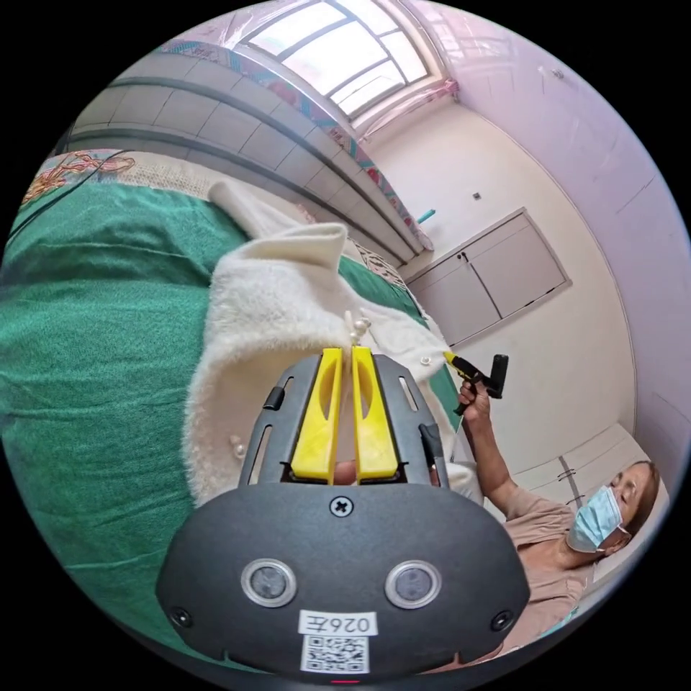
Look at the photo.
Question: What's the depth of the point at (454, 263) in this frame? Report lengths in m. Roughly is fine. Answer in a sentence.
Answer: The estimated depth of the point at (454, 263) from the camera is 2.09 m.

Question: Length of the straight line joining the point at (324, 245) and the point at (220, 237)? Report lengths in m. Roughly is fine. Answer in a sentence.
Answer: A straight line from the point at (324, 245) to the point at (220, 237) would be 0.17 m long.

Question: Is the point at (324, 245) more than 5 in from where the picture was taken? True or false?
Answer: true

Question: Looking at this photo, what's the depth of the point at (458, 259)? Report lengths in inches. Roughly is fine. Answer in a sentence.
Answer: The point at (458, 259) has a depth from the camera of 81 in.

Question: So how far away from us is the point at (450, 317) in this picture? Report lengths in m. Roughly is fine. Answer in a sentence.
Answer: From where the picture was taken, the point at (450, 317) is about 2.25 m away.

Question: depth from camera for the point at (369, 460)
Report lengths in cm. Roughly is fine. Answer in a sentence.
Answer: The distance between the lens and the point at (369, 460) is 7 cm.

